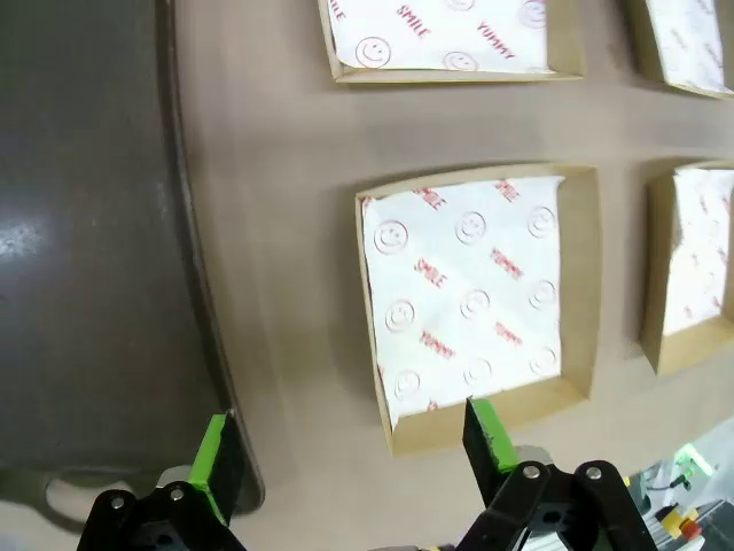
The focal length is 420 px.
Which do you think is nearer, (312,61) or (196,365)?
(312,61)

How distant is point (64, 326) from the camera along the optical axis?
7.84 inches

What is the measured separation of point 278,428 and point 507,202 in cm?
18.9

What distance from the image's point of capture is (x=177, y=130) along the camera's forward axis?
18.2 centimetres

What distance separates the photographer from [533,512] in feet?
0.280

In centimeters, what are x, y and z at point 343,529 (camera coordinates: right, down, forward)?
(-1.2, 18.2, 27.1)

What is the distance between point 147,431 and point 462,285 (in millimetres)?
210

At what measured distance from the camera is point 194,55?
0.180m

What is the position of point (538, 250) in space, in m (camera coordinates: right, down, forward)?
(0.105, -0.019, 0.230)

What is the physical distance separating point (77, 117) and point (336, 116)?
0.459 feet

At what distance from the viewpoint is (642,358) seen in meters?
0.273

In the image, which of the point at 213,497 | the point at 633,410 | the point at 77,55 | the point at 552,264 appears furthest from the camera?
the point at 633,410

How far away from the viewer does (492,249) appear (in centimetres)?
22.5

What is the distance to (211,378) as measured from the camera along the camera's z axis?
0.220 metres

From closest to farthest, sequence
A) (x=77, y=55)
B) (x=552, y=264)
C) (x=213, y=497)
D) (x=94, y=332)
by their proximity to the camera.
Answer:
(x=213, y=497) < (x=77, y=55) < (x=94, y=332) < (x=552, y=264)

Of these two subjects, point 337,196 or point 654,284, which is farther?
point 654,284

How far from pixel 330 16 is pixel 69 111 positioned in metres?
0.147

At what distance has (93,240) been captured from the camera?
0.623 ft

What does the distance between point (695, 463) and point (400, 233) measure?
0.681m

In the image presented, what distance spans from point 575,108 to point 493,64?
0.064m

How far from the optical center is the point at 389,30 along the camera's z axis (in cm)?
18.5

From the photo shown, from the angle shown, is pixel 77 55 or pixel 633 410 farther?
pixel 633 410

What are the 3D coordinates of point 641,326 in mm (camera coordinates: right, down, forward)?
(212, 32, 263)
